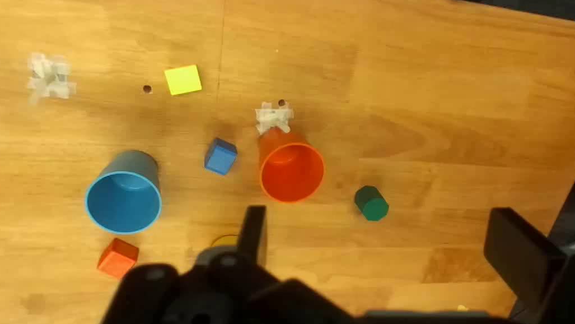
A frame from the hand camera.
In three-dimensional space, how far apart are the spot at 559,126 and the spot at 153,70? Tell me briefly. -> They're about 59 cm apart.
So which is further, the spot at 55,268 or the spot at 153,70? Tell me briefly. -> It would be the spot at 55,268.
Next, the distance between the spot at 69,304 and the spot at 472,214. Tell me briefly. -> Just about 63 cm.
the camera and the spot at 314,139 less than 100 cm apart? Answer yes or no. -> yes
Which is nearer in depth, the spot at 472,214 or the spot at 230,206? Tell me briefly. -> The spot at 230,206 is closer to the camera.
how far apart the spot at 314,139 and the spot at 55,268
Tell me briefly. -> About 39 cm, straight-line.
Let me know the depth of the spot at 69,304. Tell me briefly. -> Around 59 cm.
